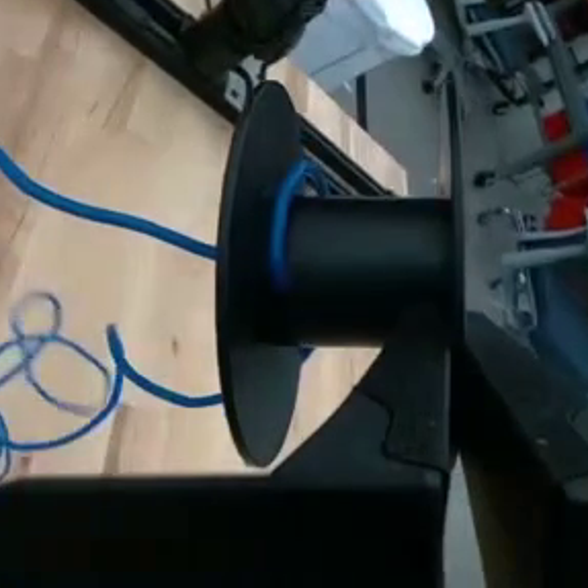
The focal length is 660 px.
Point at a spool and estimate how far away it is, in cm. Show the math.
Pixel: (369, 271)
Edges: (218, 273), (459, 273)
Size in pixels = 459 - 218 = 241 px
Actual size ≈ 4.0 cm
Distance = focal length × actual size / size in pixels = 660 × 4.0 / 241 = 11.0 cm
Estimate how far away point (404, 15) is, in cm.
183.9
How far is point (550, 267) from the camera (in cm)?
231.0
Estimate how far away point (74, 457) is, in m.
0.406
